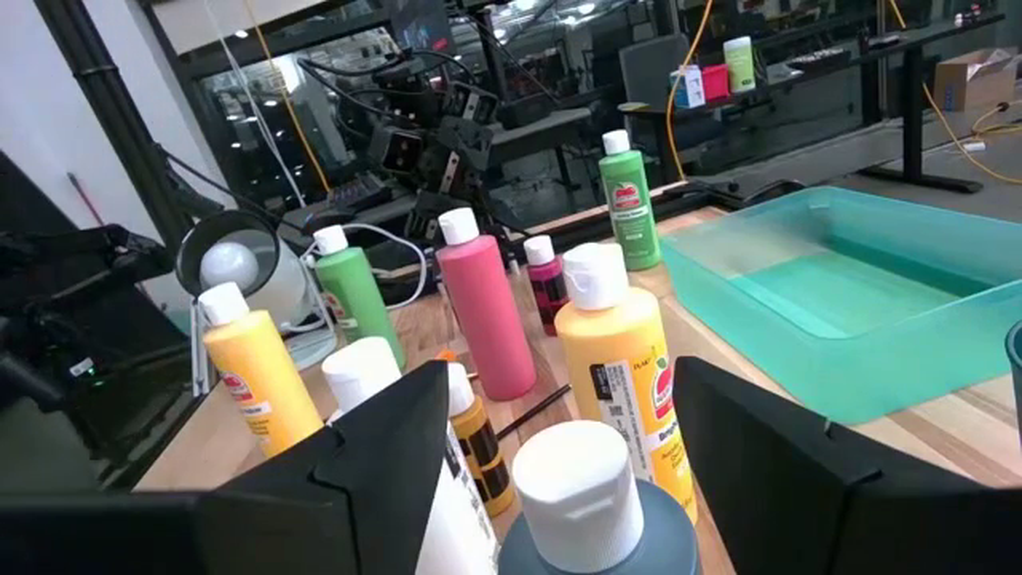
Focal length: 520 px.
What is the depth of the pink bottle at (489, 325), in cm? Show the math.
Physical span ≈ 16.6 cm
Edge pixels: (453, 209), (512, 398)
Span in the image = sqrt((512 - 453)^2 + (398 - 209)^2) = 198 px
Depth = focal length * physical span / span in the image = 520 * 16.6 / 198 = 43.6 cm
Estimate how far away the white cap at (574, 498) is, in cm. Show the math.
Physical span ≈ 2.8 cm
Edge pixels: (522, 511), (634, 484)
Span in the image = sqrt((634 - 522)^2 + (511 - 484)^2) = 115 px
Depth = focal length * physical span / span in the image = 520 * 2.8 / 115 = 12.7 cm
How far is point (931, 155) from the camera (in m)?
2.99
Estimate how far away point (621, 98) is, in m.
3.81
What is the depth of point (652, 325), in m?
0.23
